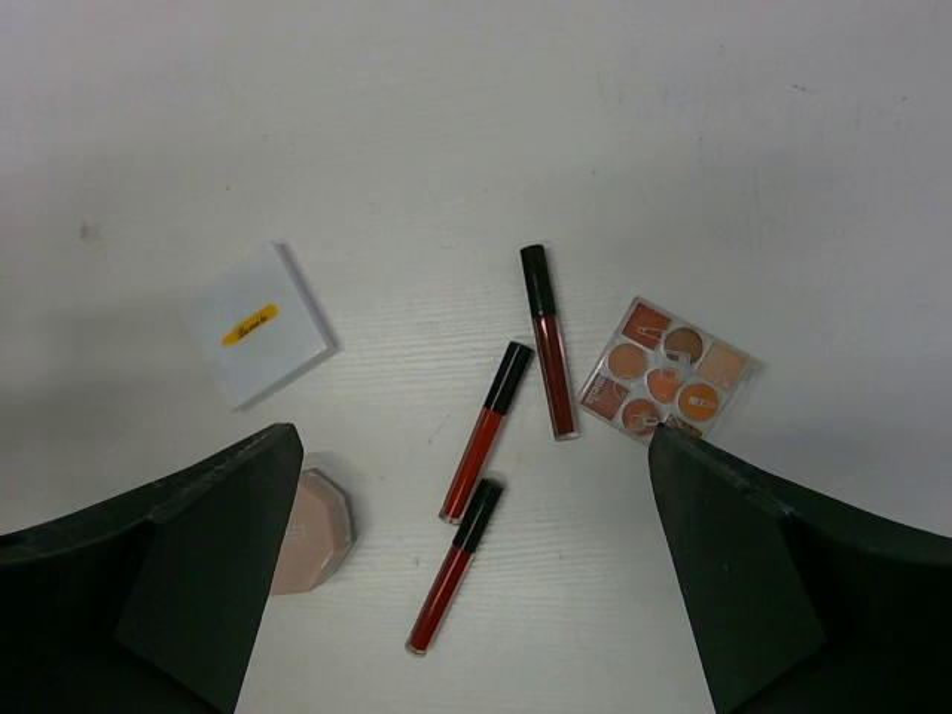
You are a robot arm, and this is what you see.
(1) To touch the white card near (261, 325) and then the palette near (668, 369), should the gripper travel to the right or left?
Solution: Right
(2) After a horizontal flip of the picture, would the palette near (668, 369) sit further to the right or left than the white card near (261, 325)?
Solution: Left
